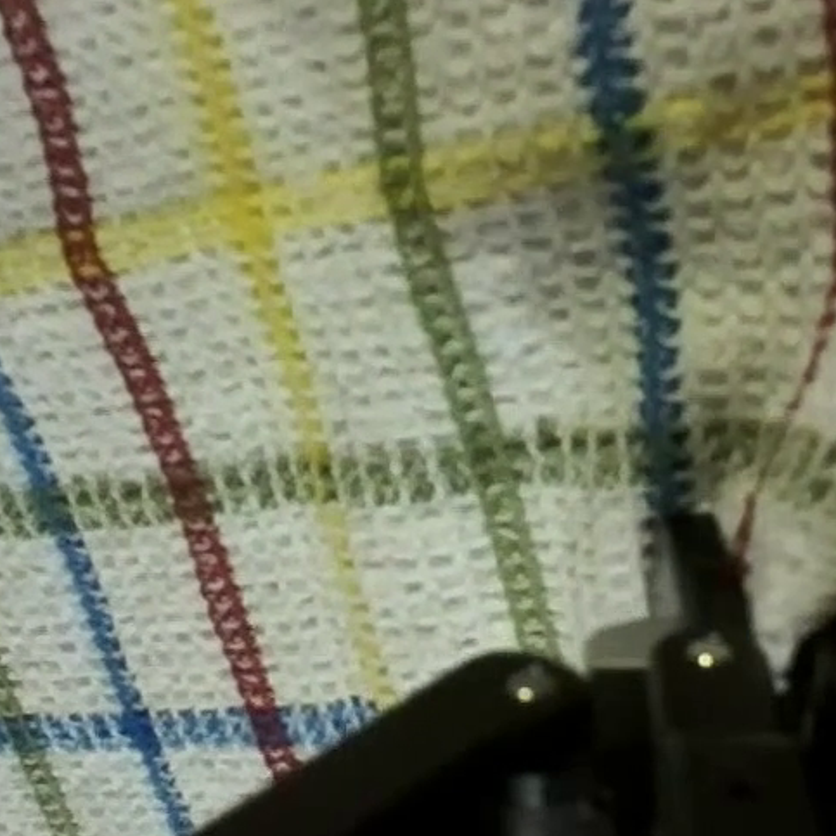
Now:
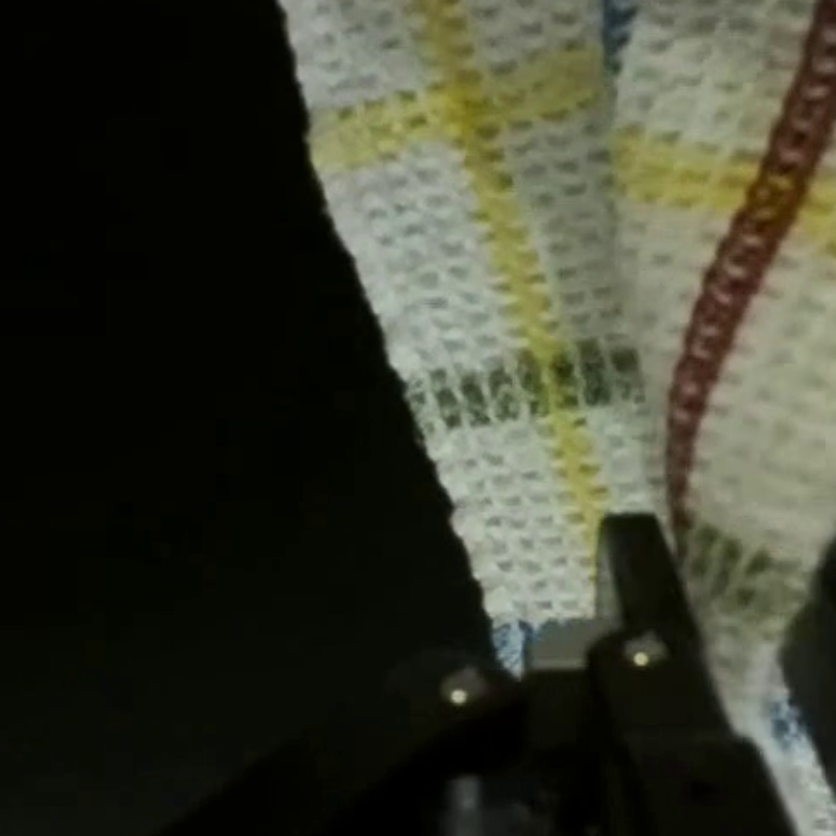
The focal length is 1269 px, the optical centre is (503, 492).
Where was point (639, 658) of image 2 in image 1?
on the gripper
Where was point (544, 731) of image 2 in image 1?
on the gripper
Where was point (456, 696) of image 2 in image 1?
on the gripper
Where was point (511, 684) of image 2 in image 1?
on the gripper
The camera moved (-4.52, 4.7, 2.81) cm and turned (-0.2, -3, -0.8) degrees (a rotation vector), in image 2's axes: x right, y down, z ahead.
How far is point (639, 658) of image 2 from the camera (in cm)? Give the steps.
Same point in image 1: it moves with the camera, so can't triangulate
Depth by eye ≈ 12.7 cm
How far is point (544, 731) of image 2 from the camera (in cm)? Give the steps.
Same point in image 1: it moves with the camera, so can't triangulate
Depth by eye ≈ 12.4 cm
